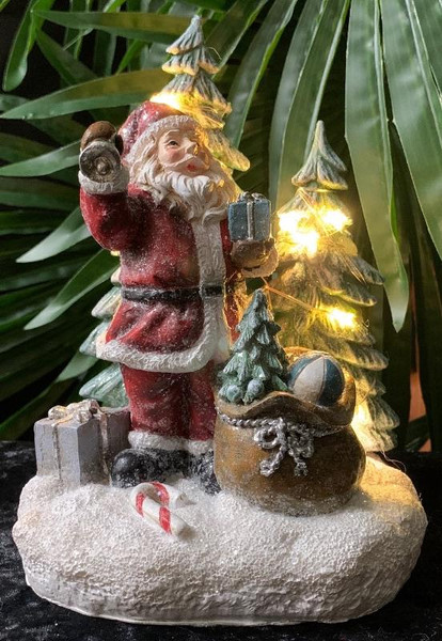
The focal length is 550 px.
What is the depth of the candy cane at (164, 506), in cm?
21.7
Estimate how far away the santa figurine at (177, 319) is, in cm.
22.6
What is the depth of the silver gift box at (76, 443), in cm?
23.3
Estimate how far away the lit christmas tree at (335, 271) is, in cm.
25.5
